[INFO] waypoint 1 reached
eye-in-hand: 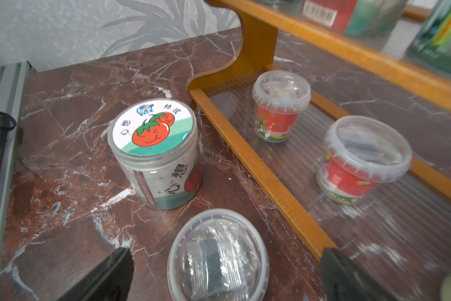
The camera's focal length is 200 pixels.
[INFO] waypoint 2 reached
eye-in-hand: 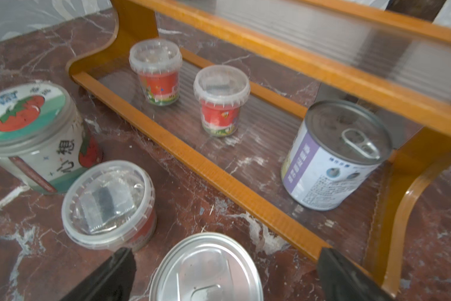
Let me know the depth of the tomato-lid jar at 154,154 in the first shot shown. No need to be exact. 17 centimetres
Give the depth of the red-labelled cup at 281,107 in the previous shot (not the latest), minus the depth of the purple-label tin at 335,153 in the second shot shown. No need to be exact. 6 centimetres
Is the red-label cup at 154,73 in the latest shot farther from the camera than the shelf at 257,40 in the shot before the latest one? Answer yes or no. no
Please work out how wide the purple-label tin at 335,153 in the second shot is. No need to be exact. 8 centimetres
